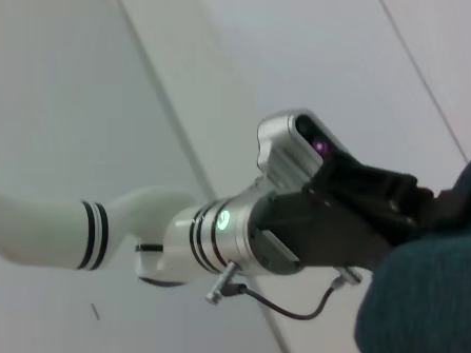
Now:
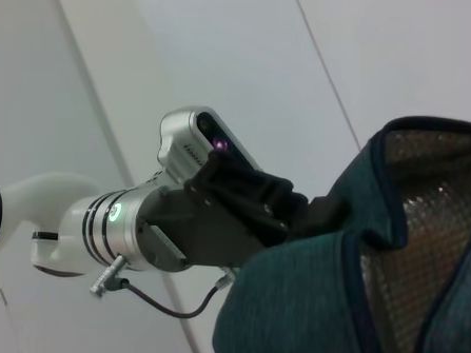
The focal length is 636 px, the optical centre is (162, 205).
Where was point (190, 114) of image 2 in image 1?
[288, 117]
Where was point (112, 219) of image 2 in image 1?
[221, 227]
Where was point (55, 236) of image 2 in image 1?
[159, 247]
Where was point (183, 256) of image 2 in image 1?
[297, 259]
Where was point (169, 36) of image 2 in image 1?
[243, 42]
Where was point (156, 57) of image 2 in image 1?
[231, 64]
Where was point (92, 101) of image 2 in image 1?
[167, 113]
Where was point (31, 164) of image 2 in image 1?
[112, 179]
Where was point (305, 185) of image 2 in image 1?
hidden
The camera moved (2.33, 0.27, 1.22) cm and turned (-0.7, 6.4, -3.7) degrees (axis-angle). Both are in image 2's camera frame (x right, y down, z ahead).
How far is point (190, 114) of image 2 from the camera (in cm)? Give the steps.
Match in image 1: (288, 117)
Lens distortion: small
Without the rotation = (288, 117) rotated by (0.7, -6.4, 3.7) degrees = (221, 116)
Shift in x = 221 - 190 = 31 px
Pixels from centre = 221 - 162 = 59 px
Depth = (focal length * move right - pixels from centre * move ahead) / shift = (636 * 2.33 - 59 * 1.22) / 31 = (1481.88 - 71.98) / 31 = 1409.9 / 31 = 45.5 cm
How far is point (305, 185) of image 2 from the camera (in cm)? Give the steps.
Match in image 1: hidden, so can't triangulate
Estimated depth ≈ 88.3 cm
